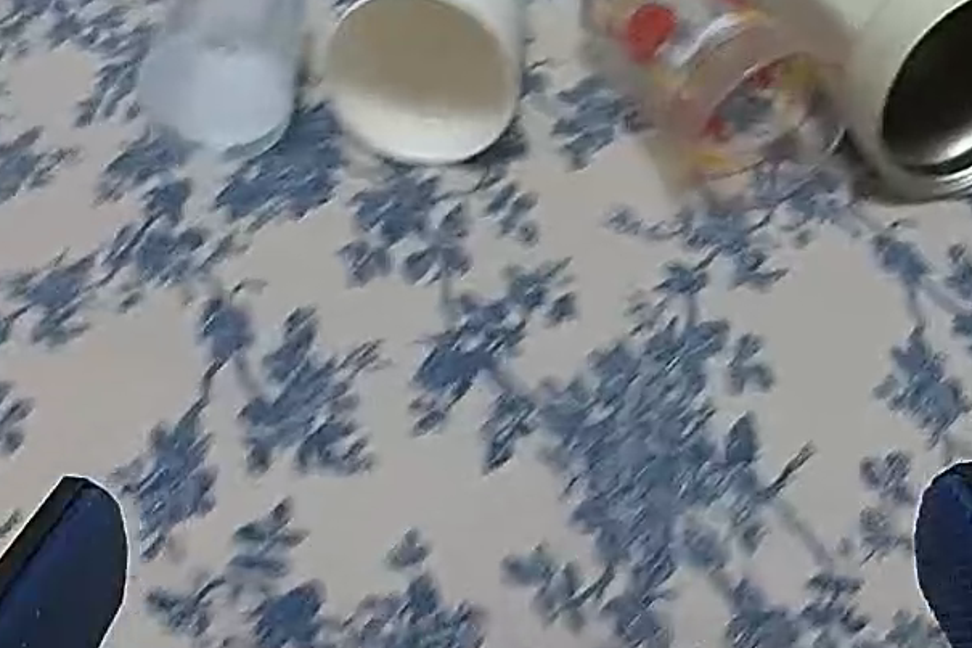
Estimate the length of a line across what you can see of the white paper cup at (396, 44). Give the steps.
True size ≈ 7.2 cm
Endpoints: (325, 38), (525, 56)
Size in the image = √((525 - 325)² + (56 - 38)²) = 201 px
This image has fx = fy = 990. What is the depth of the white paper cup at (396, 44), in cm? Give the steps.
Depth = focal length · true size / size in the image = 990 · 7.2 / 201 = 35.5 cm
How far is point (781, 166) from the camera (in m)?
0.371
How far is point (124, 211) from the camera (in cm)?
34.3
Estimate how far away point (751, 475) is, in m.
0.273
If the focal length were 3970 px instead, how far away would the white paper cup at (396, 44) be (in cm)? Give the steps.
Depth = focal length · true size / size in the image = 3970 · 7.2 / 201 = 142.2 cm
